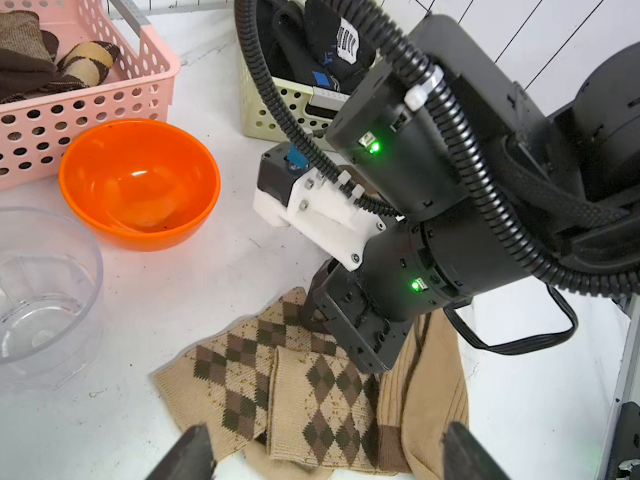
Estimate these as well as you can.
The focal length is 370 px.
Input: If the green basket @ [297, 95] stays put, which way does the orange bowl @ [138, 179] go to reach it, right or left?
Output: right
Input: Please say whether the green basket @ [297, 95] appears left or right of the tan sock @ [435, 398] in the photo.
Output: left
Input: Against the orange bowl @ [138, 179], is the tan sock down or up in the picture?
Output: down
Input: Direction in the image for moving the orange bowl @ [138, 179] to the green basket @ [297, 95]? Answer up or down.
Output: up
